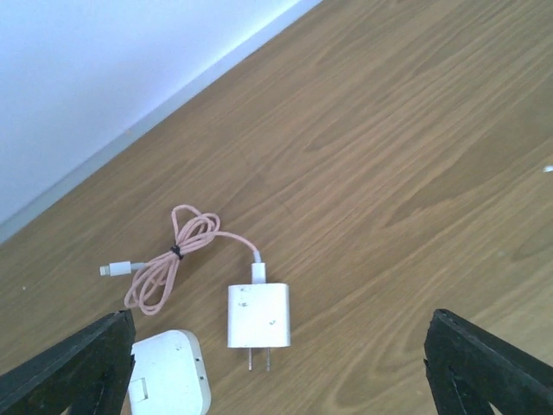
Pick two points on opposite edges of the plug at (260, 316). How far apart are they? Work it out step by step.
Real span: about 4.2 cm
Opposite edges: (228, 316), (289, 316)
Span in the image = 289 - 228 = 61 px
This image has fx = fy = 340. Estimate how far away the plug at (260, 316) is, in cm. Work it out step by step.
Depth = focal length * real span / span in the image = 340 * 4.2 / 61 = 23.4 cm
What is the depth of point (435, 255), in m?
0.245
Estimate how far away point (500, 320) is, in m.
0.223
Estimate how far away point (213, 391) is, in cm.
24.5
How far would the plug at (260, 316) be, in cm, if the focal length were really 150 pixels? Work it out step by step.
Depth = focal length * real span / span in the image = 150 * 4.2 / 61 = 10.3 cm
